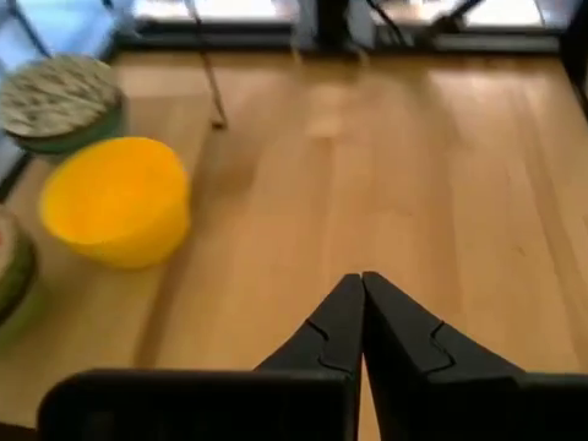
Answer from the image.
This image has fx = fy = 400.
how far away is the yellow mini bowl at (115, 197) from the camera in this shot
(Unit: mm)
about 373 millimetres
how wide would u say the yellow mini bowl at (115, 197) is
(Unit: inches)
about 4.8 inches
